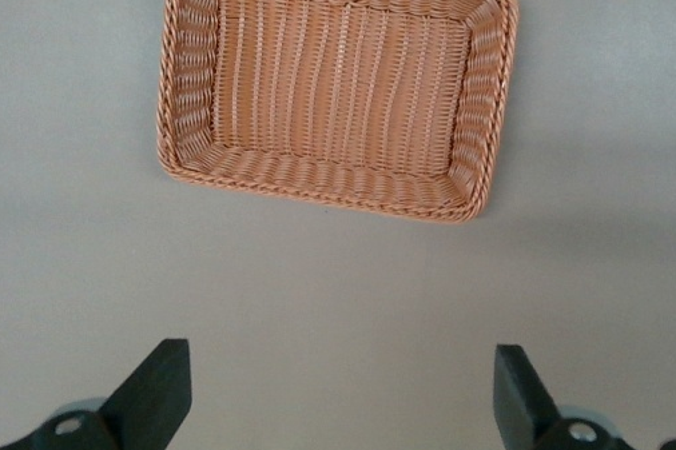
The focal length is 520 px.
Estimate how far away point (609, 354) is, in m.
0.613
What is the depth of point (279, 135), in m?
0.580
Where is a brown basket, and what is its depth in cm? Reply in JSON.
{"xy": [331, 78], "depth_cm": 56.7}
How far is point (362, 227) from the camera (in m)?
0.597
